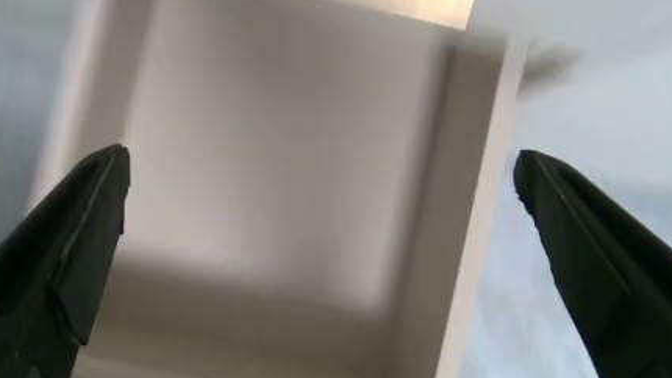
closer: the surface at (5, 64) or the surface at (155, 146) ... the surface at (155, 146)
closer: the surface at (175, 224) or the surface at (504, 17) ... the surface at (504, 17)
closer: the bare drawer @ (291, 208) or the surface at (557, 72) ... the surface at (557, 72)
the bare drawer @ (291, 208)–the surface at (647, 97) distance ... 33.3cm
